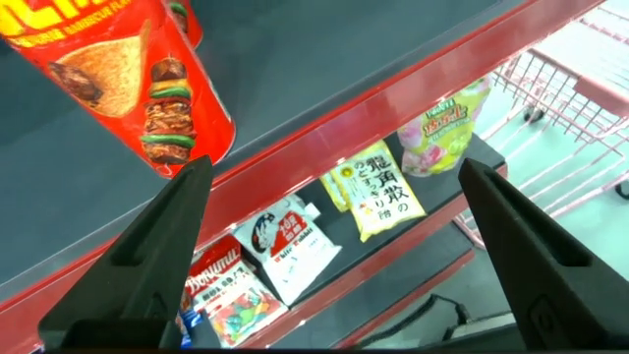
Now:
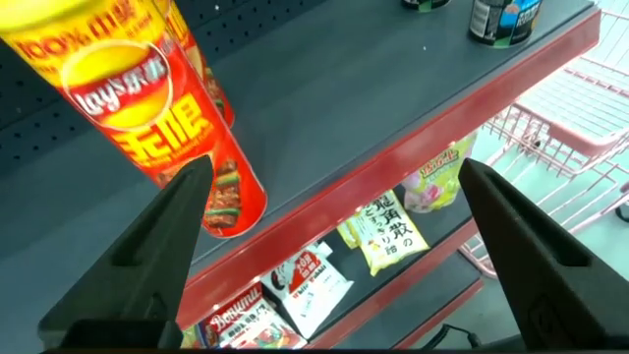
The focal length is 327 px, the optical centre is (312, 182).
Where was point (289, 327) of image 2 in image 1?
[269, 293]
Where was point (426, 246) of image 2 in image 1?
[422, 212]
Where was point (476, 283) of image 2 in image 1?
[467, 254]
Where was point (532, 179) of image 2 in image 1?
[533, 151]
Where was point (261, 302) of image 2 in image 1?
[240, 265]
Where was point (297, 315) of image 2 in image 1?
[278, 280]
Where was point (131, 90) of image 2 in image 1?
out of view
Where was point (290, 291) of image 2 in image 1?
[272, 254]
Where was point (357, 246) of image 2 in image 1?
[347, 209]
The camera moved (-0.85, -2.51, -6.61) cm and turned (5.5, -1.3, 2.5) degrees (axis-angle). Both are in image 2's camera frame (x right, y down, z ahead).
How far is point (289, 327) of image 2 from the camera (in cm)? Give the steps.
In image 1: (269, 293)
Lens distortion: small
With the camera's turn undone = (269, 293) rotated by (-5.5, 1.3, -2.5) degrees = (281, 331)
Shift in x = 281 - 289 = -8 px, too small to triangulate
Depth by eye ≈ 60.3 cm
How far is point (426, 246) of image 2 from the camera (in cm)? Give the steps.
In image 1: (422, 212)
Lens distortion: small
With the camera's turn undone = (422, 212) rotated by (-5.5, 1.3, -2.5) degrees = (434, 239)
Shift in x = 434 - 426 = 8 px, too small to triangulate
Depth by eye ≈ 64.9 cm
